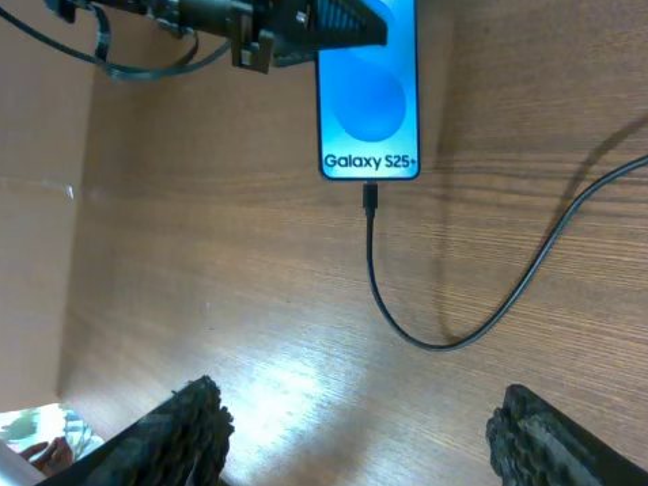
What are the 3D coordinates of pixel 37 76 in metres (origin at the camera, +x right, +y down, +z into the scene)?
(-0.498, -0.291, 0.811)

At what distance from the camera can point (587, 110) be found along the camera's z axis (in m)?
0.258

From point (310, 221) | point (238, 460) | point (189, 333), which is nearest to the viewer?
point (310, 221)

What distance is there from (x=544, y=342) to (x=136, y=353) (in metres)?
0.570

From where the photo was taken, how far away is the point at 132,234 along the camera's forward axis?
697 mm

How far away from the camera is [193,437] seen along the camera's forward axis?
83 millimetres

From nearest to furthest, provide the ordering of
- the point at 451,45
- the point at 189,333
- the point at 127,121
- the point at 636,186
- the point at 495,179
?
the point at 636,186 → the point at 495,179 → the point at 451,45 → the point at 189,333 → the point at 127,121

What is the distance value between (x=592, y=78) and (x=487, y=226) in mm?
113

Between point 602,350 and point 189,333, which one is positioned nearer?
point 602,350

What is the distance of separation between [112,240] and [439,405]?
621 mm

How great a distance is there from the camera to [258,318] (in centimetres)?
46.7

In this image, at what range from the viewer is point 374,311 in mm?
362

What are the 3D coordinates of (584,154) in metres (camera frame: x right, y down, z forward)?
(0.161, -0.055, 0.257)

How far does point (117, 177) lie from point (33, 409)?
1.509 feet

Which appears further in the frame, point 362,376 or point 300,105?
point 300,105

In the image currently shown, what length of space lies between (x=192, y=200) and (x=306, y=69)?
9.26 inches

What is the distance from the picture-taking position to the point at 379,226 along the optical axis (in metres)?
0.365

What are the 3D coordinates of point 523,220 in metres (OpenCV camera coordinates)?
(0.133, -0.015, 0.281)

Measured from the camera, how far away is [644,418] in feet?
0.739

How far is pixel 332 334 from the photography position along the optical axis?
39.3 cm

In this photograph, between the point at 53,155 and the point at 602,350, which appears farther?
the point at 53,155

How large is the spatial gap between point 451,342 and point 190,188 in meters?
0.408

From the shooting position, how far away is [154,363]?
615 mm
